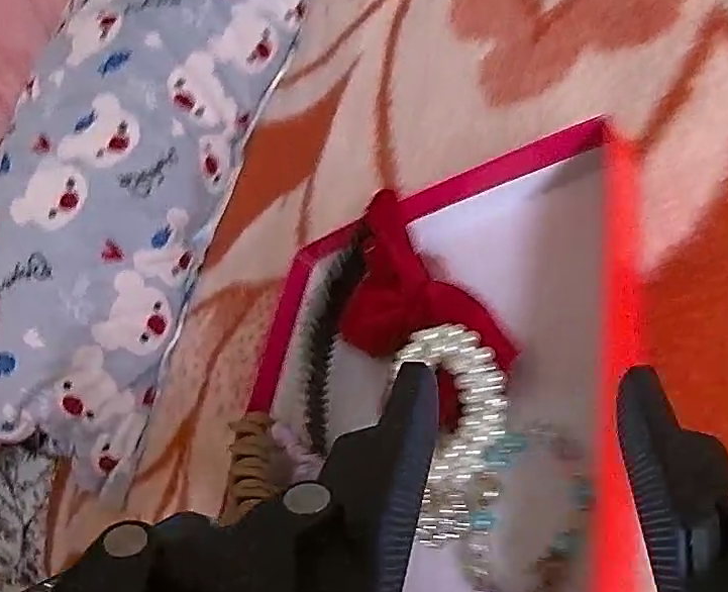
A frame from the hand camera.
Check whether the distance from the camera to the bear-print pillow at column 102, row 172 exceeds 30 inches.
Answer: No.
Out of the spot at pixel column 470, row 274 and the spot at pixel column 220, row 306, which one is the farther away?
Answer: spot at pixel column 220, row 306
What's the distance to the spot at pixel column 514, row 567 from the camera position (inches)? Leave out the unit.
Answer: 8
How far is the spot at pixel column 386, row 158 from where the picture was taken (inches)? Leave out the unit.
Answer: 16
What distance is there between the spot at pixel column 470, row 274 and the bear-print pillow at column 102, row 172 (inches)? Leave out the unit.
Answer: 14
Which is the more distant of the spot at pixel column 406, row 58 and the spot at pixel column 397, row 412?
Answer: spot at pixel column 406, row 58
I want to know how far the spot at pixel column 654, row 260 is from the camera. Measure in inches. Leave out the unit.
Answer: 9
